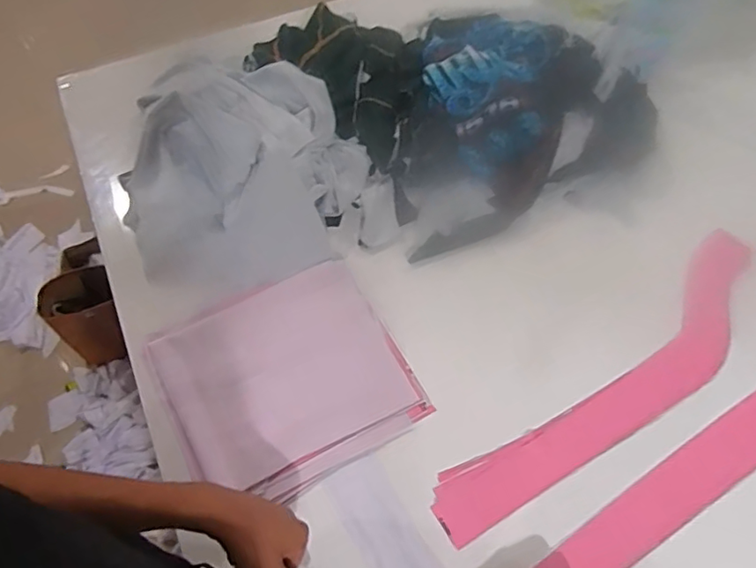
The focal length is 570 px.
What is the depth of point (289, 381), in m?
0.661
